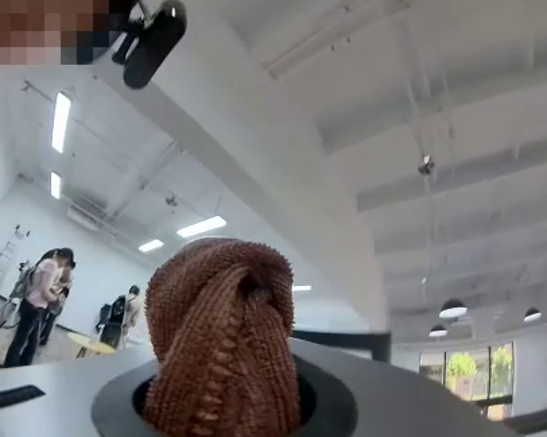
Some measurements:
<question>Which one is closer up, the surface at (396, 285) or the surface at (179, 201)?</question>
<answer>The surface at (179, 201), it seems.</answer>
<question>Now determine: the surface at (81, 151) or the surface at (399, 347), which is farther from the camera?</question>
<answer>The surface at (399, 347) is the more distant one.</answer>
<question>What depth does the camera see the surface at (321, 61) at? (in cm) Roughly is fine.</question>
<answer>Approximately 194 centimetres.</answer>
